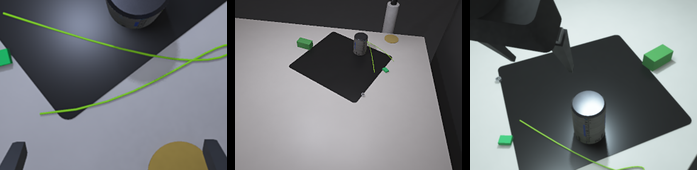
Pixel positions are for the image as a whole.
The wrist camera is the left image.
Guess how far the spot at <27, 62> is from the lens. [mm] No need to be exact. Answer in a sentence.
Along the camera's viewing axis, the spot at <27, 62> is 433 millimeters out.
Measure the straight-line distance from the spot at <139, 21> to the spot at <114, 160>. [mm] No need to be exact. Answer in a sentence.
The Euclidean distance from the spot at <139, 21> to the spot at <114, 160> measures 206 millimeters.
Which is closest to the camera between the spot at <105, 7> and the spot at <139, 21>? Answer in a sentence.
Comparing the spot at <105, 7> with the spot at <139, 21>, the nearer to the camera is the spot at <139, 21>.
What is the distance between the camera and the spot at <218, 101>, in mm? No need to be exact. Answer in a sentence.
The spot at <218, 101> lies at roughly 433 millimeters from the camera.
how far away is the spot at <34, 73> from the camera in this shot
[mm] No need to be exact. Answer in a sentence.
From the viewpoint of this photo, the spot at <34, 73> is 434 millimeters away.
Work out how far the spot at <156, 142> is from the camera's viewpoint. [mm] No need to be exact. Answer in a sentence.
The distance between the lens and the spot at <156, 142> is 440 millimeters.
